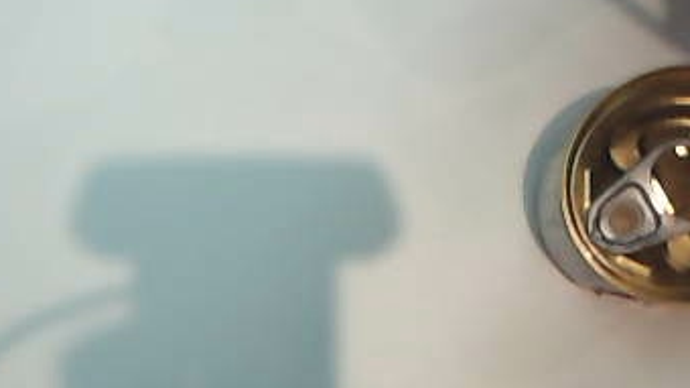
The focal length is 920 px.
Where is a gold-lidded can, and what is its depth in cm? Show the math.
Location: (672, 196)
Opposite edges: (666, 68), (666, 301)
Apparent span = 301 − 68 = 233 px
True span ≈ 5.3 cm
Distance from the camera = focal length × true span / apparent span = 920 × 5.3 / 233 = 20.9 cm
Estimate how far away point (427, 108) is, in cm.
25.3
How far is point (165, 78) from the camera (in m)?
0.259
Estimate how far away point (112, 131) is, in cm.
26.1
